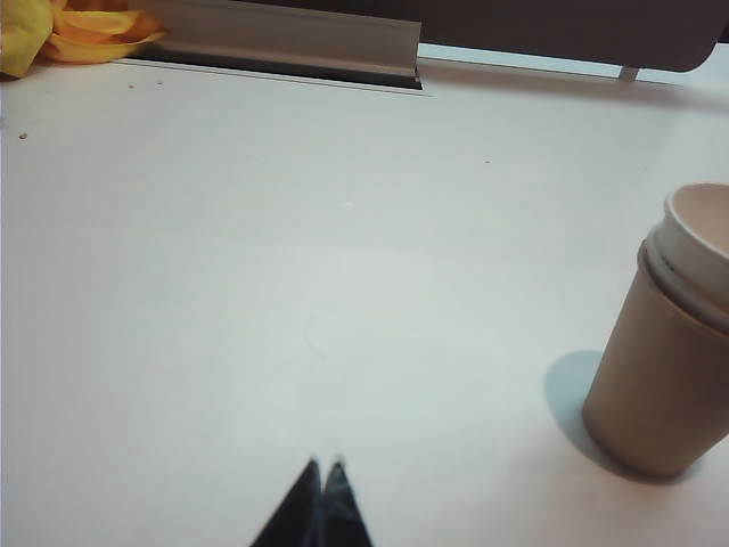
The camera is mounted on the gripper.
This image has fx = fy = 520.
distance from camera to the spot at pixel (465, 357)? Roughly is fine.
29 cm.
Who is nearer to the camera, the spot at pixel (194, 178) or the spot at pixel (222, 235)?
The spot at pixel (222, 235).
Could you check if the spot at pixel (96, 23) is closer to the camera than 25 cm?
No.
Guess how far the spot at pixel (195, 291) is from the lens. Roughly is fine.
30 cm.
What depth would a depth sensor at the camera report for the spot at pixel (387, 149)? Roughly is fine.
49 cm.
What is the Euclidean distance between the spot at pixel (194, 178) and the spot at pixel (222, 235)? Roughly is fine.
8 cm.
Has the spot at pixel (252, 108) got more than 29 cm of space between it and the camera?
Yes.
